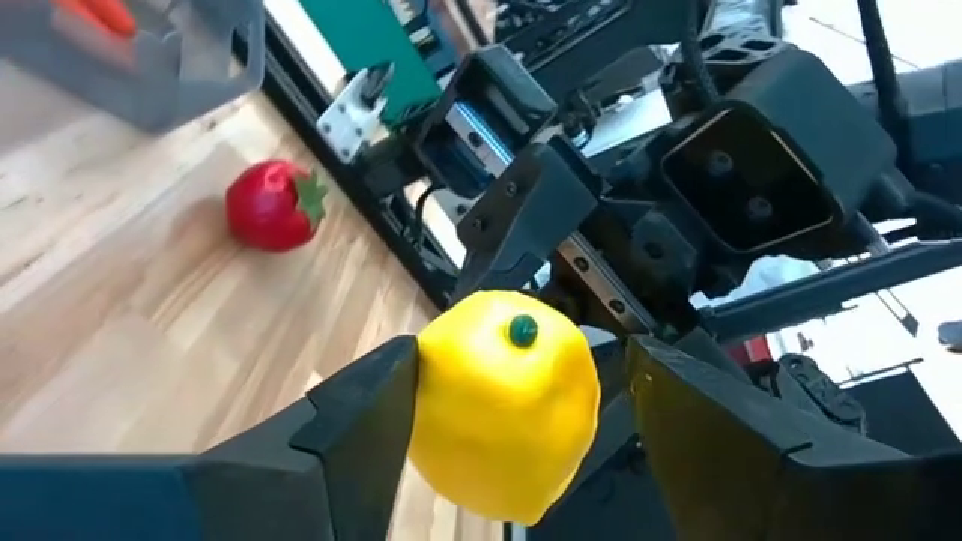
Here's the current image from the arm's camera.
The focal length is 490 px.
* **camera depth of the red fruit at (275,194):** 34 centimetres.
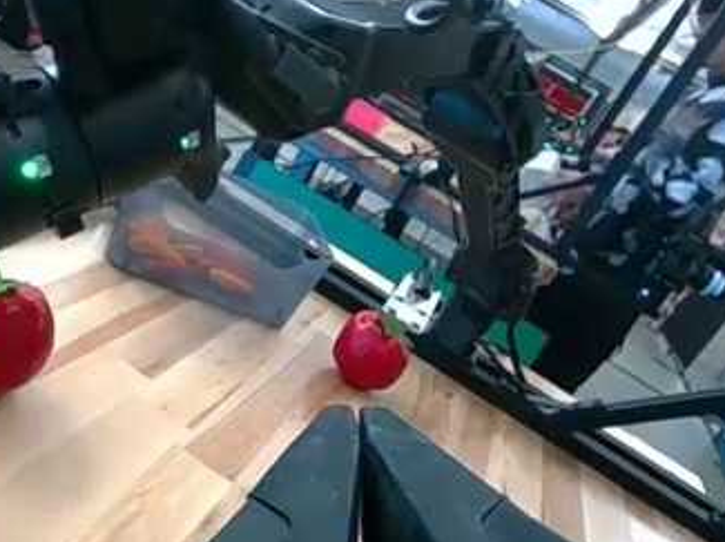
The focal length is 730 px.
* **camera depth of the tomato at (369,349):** 63 centimetres.
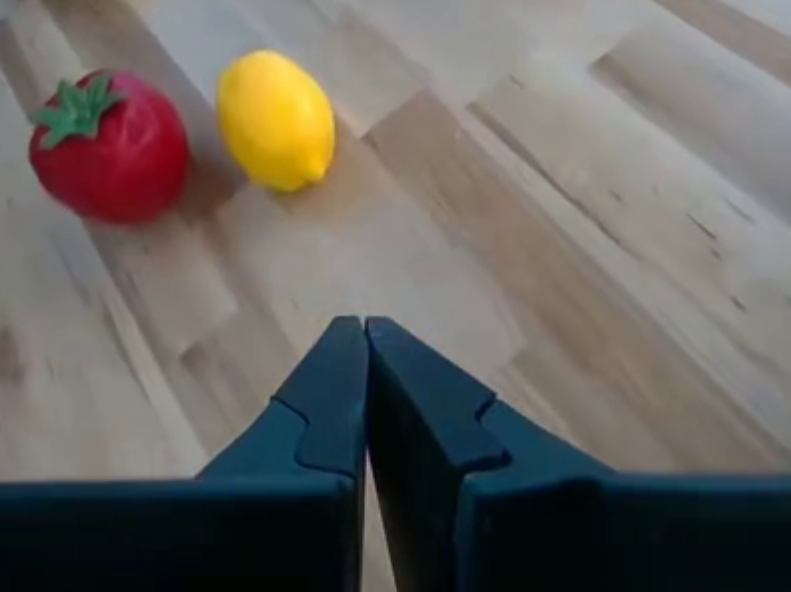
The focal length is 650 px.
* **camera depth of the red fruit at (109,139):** 26 centimetres.
